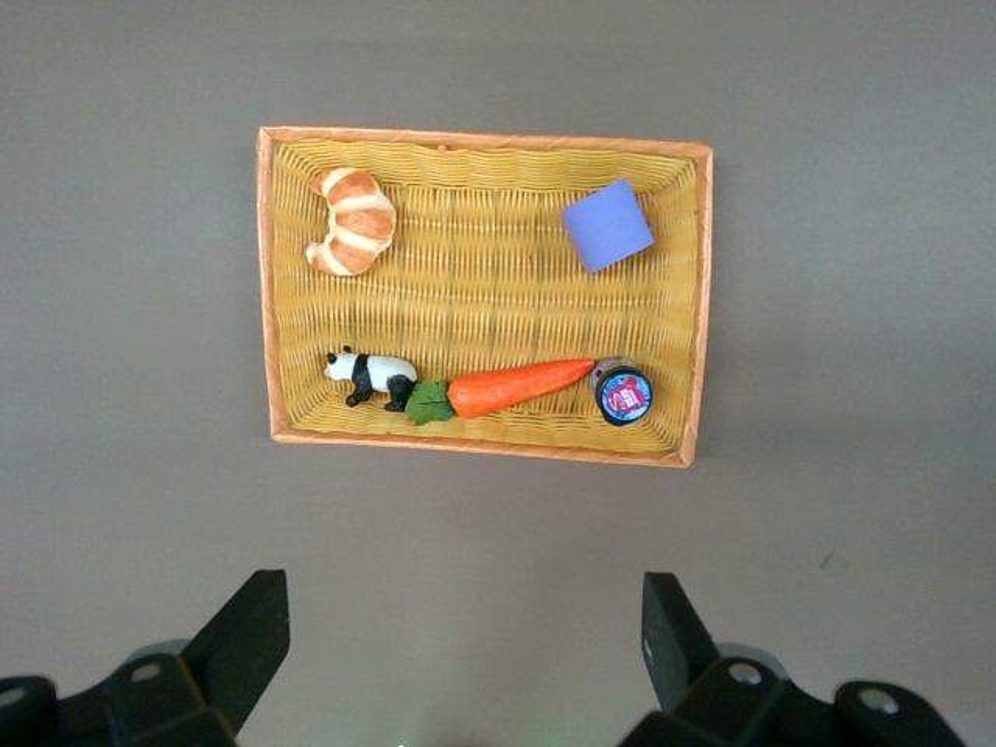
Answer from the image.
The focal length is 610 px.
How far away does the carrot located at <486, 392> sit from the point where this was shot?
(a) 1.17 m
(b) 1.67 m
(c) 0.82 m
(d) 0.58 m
d
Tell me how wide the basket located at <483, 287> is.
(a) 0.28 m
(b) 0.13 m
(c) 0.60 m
a
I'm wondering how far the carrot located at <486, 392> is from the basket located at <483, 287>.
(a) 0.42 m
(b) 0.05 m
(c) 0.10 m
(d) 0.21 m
c
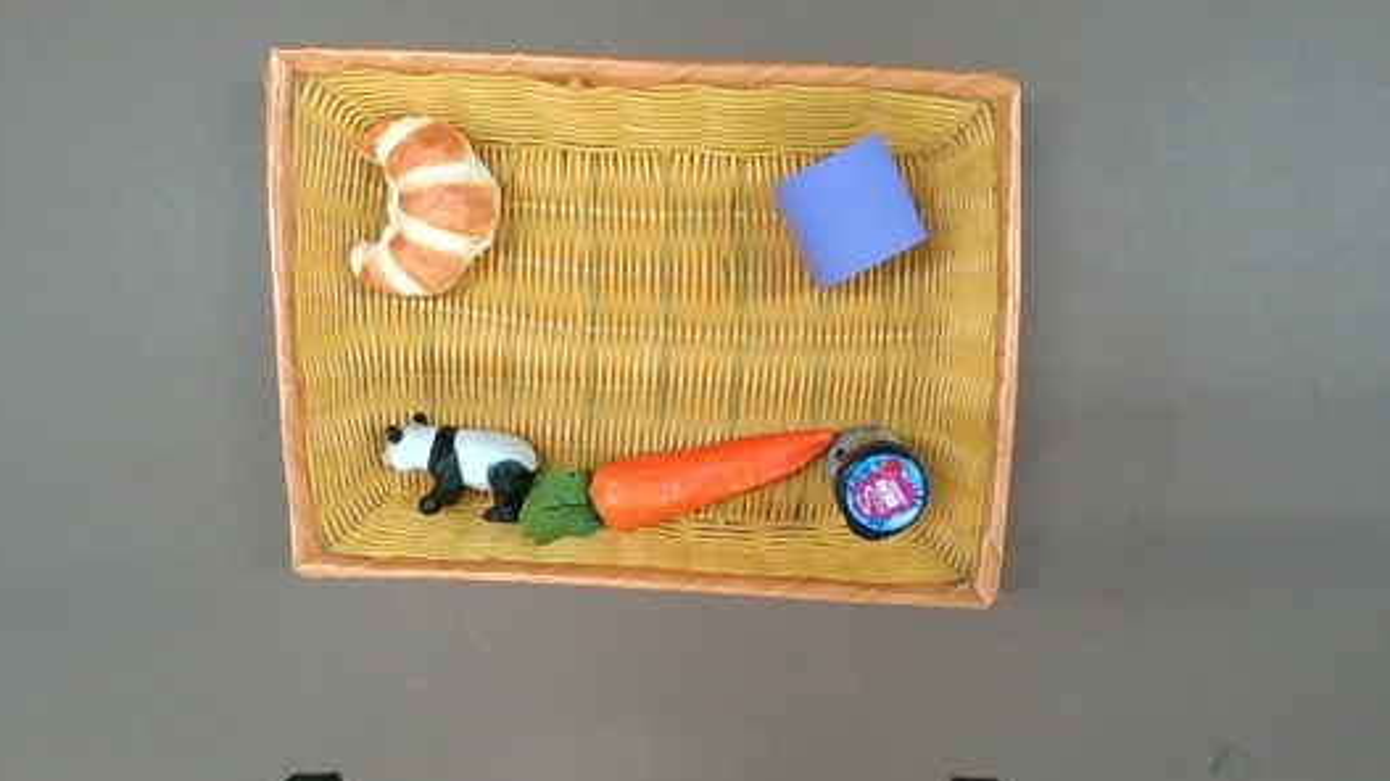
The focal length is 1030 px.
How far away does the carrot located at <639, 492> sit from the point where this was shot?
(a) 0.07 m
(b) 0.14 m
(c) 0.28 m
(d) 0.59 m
d
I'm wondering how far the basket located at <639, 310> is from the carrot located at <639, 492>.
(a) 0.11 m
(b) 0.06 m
a
